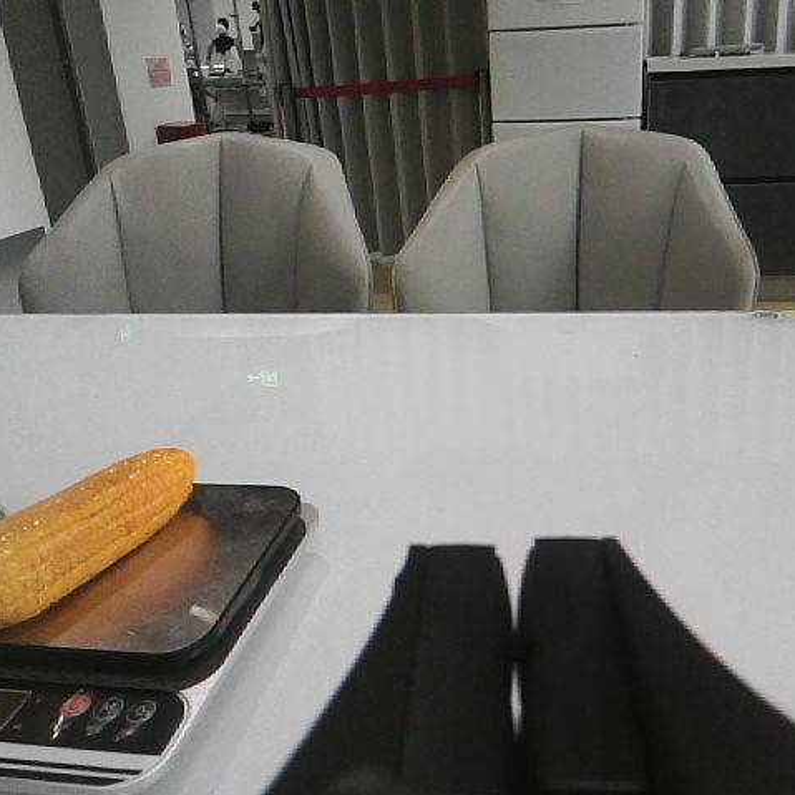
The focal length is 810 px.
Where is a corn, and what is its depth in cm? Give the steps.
Location: (47, 548)
Opposite edges: (53, 494), (99, 571)
Span in the image = sqrt((99 - 53)^2 + (571 - 494)^2) = 90 px
Actual span ≈ 4.3 cm
Depth = focal length * actual span / span in the image = 810 * 4.3 / 90 = 38.7 cm
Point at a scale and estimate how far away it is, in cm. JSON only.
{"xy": [88, 692], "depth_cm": 34.7}
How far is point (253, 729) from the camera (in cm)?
35.4
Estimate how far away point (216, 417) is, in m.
0.67
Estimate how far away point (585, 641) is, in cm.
9.3
